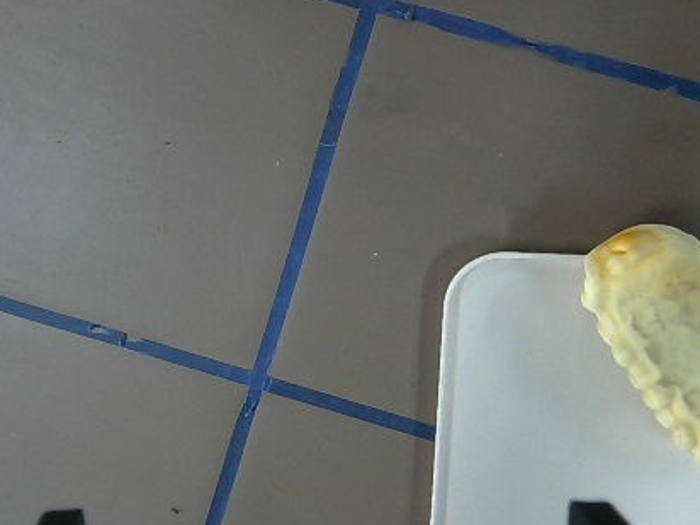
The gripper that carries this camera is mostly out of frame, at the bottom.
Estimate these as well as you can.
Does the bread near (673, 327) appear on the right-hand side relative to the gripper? Yep.
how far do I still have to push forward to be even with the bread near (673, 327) 25.4 cm.
